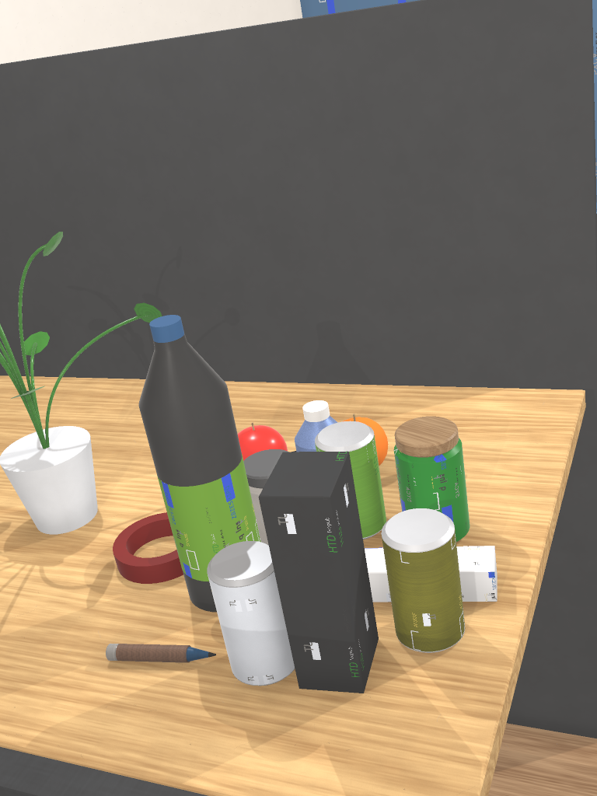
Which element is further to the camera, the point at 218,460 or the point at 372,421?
the point at 372,421

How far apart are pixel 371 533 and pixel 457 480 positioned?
125 millimetres

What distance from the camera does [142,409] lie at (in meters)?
0.87

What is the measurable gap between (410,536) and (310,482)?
0.392 ft

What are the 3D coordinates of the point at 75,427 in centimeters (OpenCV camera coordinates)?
(-28.8, 3.9, 117.5)

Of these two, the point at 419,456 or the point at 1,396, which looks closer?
the point at 419,456

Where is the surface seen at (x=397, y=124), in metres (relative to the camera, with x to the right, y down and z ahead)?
(0.138, -0.380, 1.267)

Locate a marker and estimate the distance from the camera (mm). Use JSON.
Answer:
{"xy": [155, 653], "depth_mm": 889}

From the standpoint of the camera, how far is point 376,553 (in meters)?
0.94

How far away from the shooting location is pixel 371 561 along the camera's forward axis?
92.5 centimetres

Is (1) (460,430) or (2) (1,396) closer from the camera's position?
(1) (460,430)

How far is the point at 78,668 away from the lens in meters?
0.91

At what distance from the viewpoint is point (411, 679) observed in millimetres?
820

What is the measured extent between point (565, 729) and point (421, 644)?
978 millimetres

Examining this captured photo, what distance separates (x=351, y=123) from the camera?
4.234 feet

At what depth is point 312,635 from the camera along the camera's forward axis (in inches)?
31.41

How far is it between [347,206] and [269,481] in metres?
0.69

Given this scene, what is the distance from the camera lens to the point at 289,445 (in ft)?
4.12
